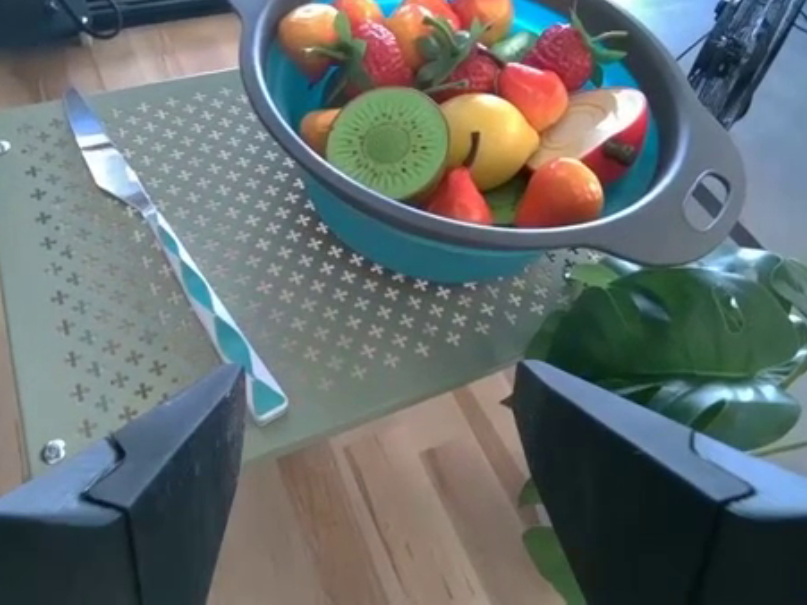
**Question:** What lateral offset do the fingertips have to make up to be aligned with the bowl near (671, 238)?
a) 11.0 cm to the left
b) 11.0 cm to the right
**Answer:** b) 11.0 cm to the right

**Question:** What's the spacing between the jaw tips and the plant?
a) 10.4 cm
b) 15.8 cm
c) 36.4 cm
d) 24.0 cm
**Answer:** b) 15.8 cm

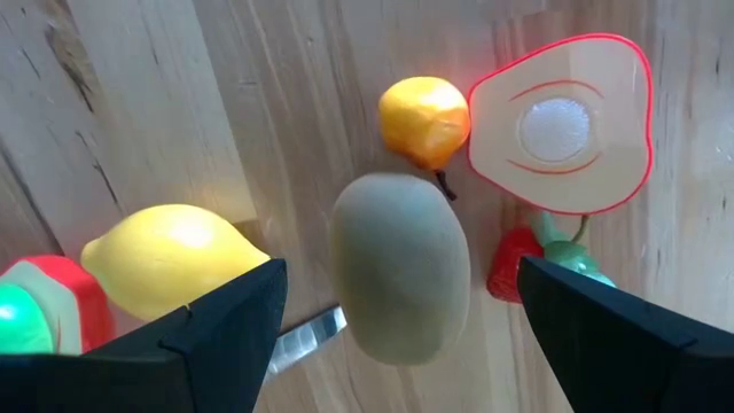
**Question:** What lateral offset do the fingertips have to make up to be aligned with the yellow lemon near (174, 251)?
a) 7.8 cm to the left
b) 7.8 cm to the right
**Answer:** a) 7.8 cm to the left

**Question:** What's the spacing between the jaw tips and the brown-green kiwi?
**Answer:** 0.3 cm

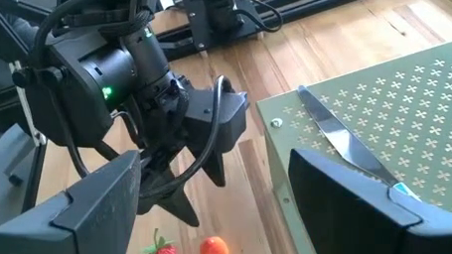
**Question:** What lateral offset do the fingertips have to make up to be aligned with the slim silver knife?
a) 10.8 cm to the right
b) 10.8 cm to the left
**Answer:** a) 10.8 cm to the right

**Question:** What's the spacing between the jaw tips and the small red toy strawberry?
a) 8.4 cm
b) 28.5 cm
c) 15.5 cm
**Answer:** b) 28.5 cm

